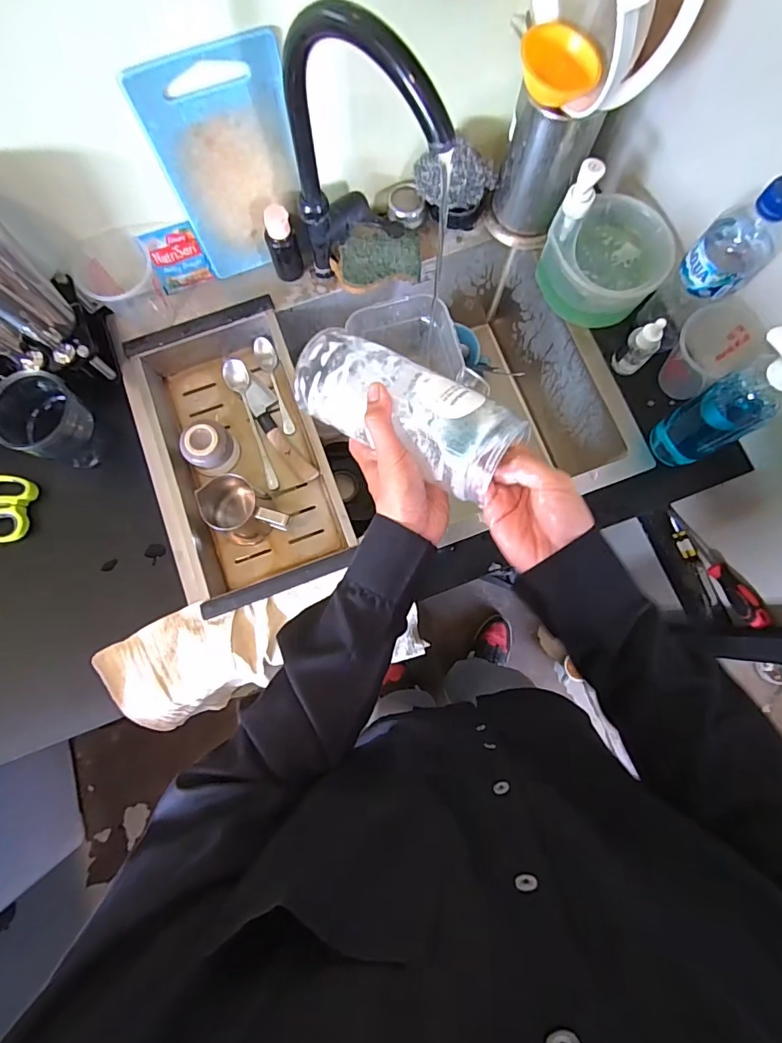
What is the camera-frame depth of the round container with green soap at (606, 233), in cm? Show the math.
Opposite edges: (651, 207), (554, 313)
Physical size parallel to the image plane ≈ 17.0 cm
Size in pixels = √((651 - 554)² + (313 - 207)²) = 144 px
Focal length ≈ 480 px
Depth = focal length · physical size / size in pixels = 480 · 17.0 / 144 = 56.7 cm
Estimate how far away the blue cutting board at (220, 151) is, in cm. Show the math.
Opposite edges: (195, 46), (268, 264)
Physical size parallel to the image plane ≈ 25.7 cm
Size in pixels = √((268 - 195)² + (264 - 46)²) = 230 px
Depth = focal length · physical size / size in pixels = 480 · 25.7 / 230 = 53.6 cm
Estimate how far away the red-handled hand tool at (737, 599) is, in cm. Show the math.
Opposite edges: (717, 562), (764, 629)
Physical size parallel to the image plane ≈ 11.7 cm
Size in pixels = √((764 - 717)² + (629 - 562)²) = 82 px
Depth = focal length · physical size / size in pixels = 480 · 11.7 / 82 = 68.5 cm
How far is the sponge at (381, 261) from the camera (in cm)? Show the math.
Opposite edges: (330, 261), (421, 260)
Physical size parallel to the image plane ≈ 12.1 cm
Size in pixels = √((421 - 330)² + (261 - 260)²) = 91 px
Depth = focal length · physical size / size in pixels = 480 · 12.1 / 91 = 63.8 cm
